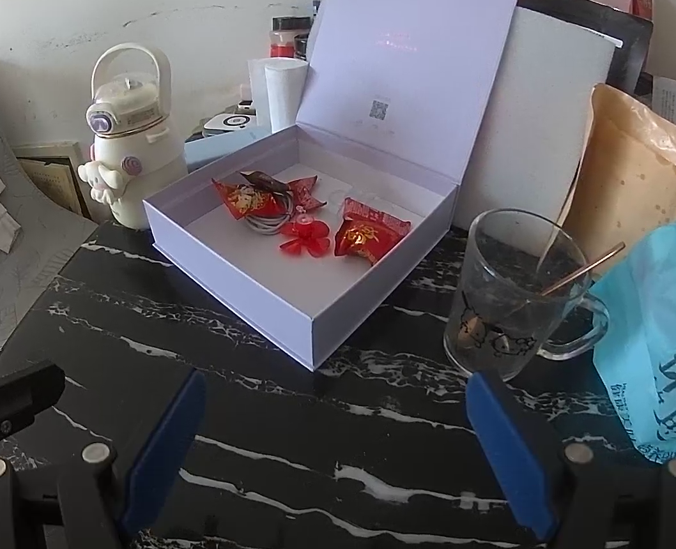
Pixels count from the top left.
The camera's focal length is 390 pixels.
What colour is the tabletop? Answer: The tabletop is black with white marble-like veins.
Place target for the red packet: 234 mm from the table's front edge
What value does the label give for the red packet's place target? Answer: 234 mm
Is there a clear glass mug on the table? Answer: Yes, there is.
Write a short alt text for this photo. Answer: An open box holding small red wrapped items sits on a marble-patterned table beside a glass mug and a white bottle with a handle.
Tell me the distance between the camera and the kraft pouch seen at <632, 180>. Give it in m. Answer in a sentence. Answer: I'd estimate 0.272m.
